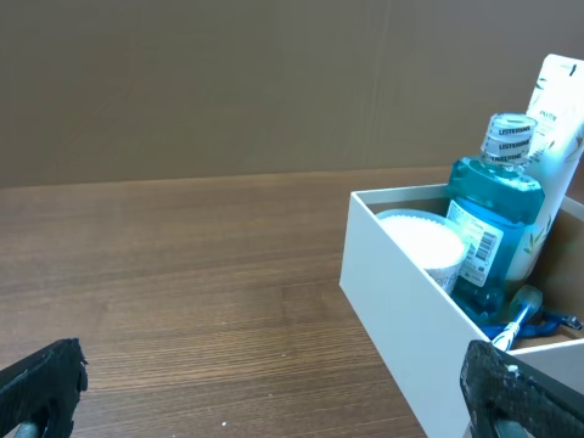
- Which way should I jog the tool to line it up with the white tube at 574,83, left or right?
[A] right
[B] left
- [A] right
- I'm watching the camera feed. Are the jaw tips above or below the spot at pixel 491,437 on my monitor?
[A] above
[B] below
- [A] above
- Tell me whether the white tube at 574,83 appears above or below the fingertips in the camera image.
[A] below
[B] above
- [B] above
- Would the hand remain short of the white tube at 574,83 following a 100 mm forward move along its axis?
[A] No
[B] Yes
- [B] Yes
